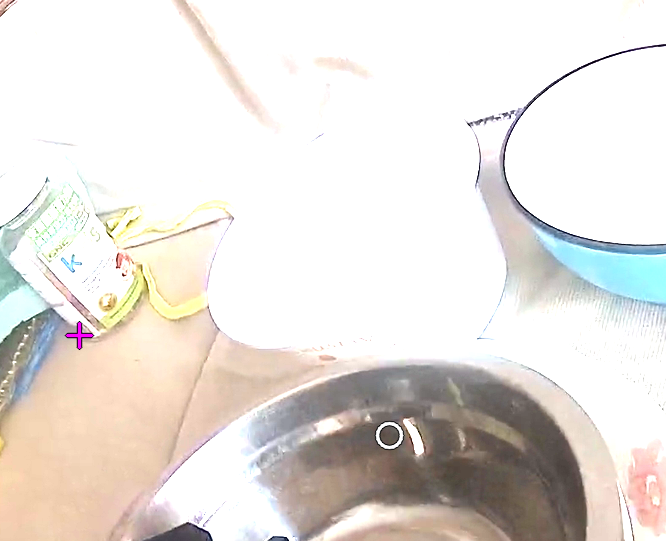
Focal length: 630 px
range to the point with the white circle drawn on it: 7.1 in
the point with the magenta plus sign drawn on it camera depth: 21.8 in
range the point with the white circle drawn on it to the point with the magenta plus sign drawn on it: 17.7 in
